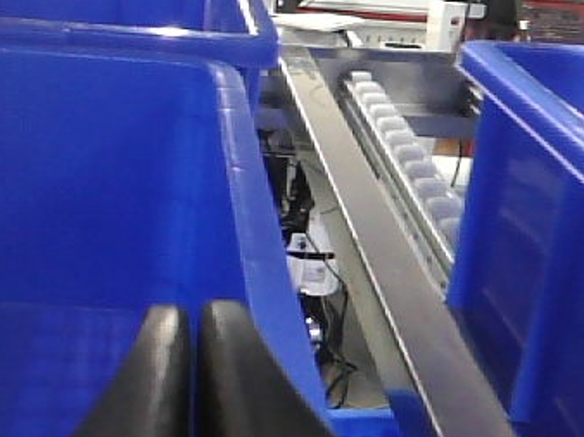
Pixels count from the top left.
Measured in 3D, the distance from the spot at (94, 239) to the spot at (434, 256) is 11.8 in.
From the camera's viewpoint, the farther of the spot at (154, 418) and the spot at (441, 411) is the spot at (441, 411).
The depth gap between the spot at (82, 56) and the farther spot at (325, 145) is 12.3 in.
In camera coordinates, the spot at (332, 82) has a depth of 40.5 in.
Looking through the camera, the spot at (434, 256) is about 26.8 in away.
